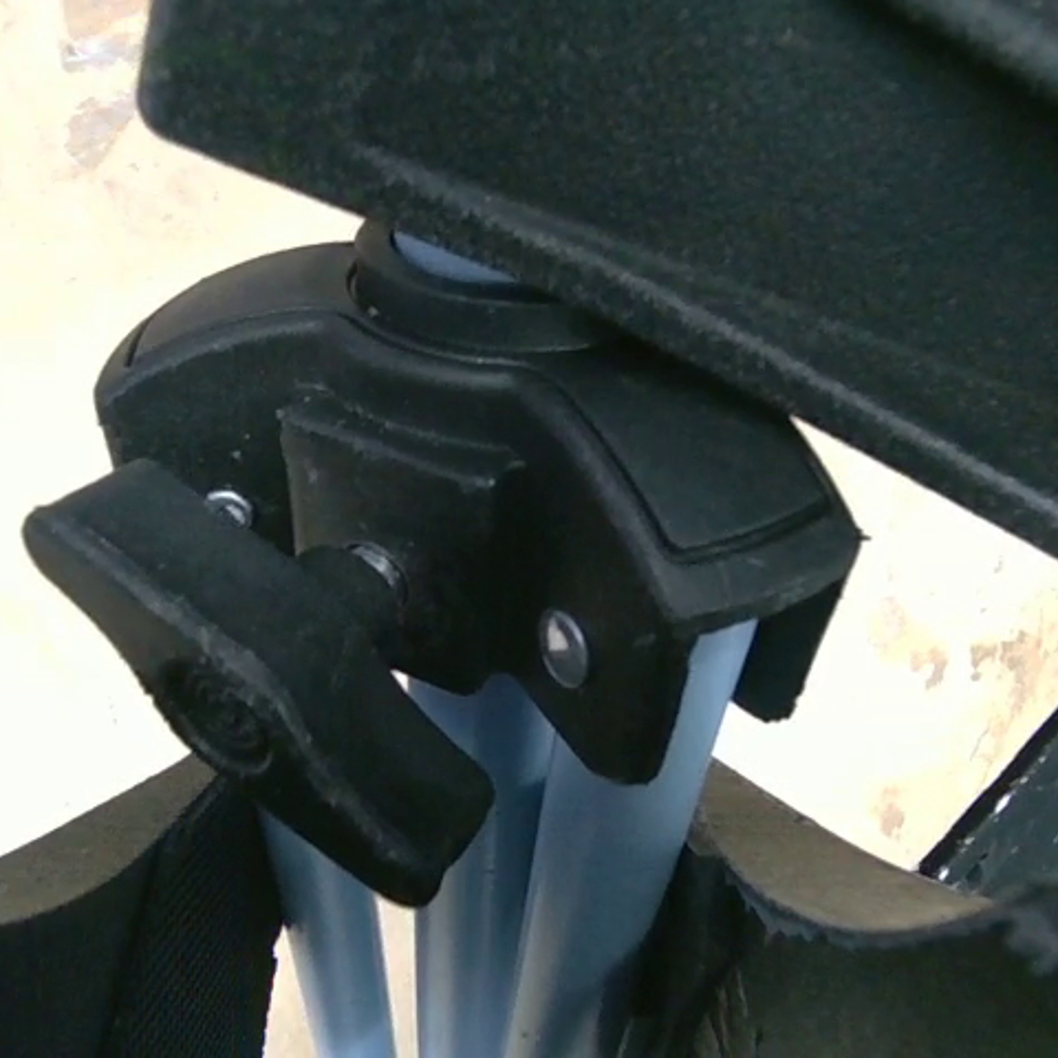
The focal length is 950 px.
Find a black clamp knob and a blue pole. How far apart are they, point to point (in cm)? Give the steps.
Black clamp knob: pixel (245, 627), depth ≈ 7.0 cm
Blue pole: pixel (616, 827), depth ≈ 8.5 cm
Gap across the image ≈ 3.5 cm
Depth gap = 8.5 - 7.0 = 1.5 cm
Straight-line distance = √(gap across the image² + depth gap²) = √(3.5² + 1.5²) = 3.8 cm
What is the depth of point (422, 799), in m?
0.074
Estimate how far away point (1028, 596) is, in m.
0.410
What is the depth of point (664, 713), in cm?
7.1
